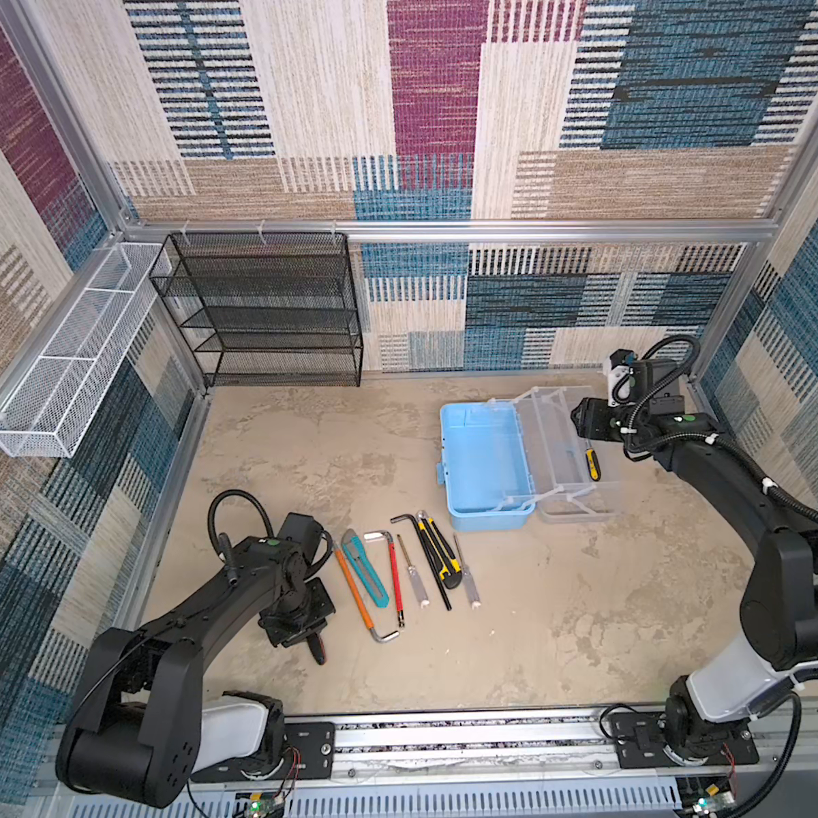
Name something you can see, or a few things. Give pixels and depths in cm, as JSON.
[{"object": "yellow handled ratchet wrench", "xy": [593, 461], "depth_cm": 92.2}, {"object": "teal utility knife", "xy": [359, 557], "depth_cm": 93.2}, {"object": "black wire mesh shelf", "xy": [255, 309], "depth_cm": 112.4}, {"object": "white wire mesh basket", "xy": [118, 298], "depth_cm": 89.8}, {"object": "red handled hex key", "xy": [390, 545], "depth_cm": 95.1}, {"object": "yellow black utility knife", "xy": [449, 570], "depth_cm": 90.7}]
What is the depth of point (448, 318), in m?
1.161
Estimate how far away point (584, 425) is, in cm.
84.5
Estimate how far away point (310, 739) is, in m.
0.759
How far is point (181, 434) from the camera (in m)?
1.189
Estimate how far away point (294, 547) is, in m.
0.659
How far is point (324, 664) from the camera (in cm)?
82.3
